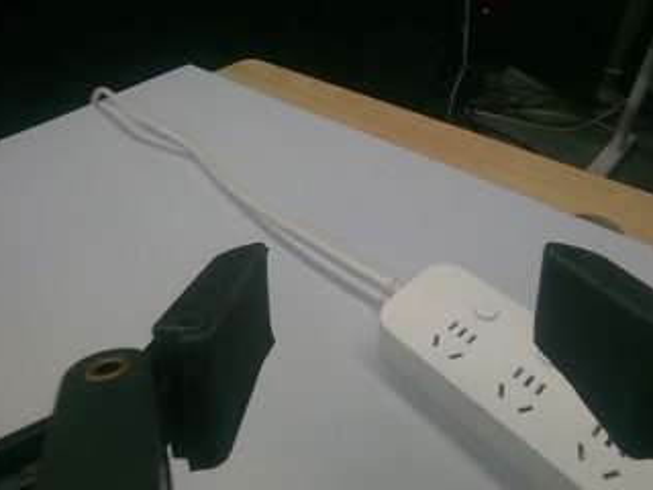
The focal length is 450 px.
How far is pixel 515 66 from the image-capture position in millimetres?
1821

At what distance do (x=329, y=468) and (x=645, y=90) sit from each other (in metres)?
1.613

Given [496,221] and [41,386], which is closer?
[41,386]

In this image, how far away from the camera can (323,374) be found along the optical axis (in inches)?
10.41

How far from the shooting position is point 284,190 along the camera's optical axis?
0.399m

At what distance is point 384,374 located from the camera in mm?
261

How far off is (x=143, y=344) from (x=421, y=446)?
182mm

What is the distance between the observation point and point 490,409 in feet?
0.680

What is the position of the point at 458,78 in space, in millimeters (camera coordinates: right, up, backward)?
(579, 731, -1910)

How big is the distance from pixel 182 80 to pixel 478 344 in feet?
1.730

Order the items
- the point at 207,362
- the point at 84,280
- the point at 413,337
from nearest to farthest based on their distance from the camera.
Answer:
the point at 207,362 < the point at 413,337 < the point at 84,280

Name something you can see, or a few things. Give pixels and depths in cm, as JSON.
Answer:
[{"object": "strip", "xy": [492, 376], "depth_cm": 21.9}]

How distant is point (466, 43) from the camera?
1840 mm

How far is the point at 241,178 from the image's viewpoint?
419mm

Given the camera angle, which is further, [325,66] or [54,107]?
[325,66]

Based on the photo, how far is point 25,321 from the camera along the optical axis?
31.5 centimetres

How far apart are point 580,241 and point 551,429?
0.585 feet

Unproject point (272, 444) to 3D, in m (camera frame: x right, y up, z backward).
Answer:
(-0.028, -0.106, -0.238)
